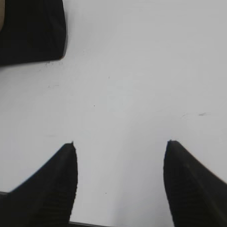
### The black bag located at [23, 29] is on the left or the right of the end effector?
The black bag located at [23, 29]? left.

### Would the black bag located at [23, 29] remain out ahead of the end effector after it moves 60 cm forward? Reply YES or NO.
NO

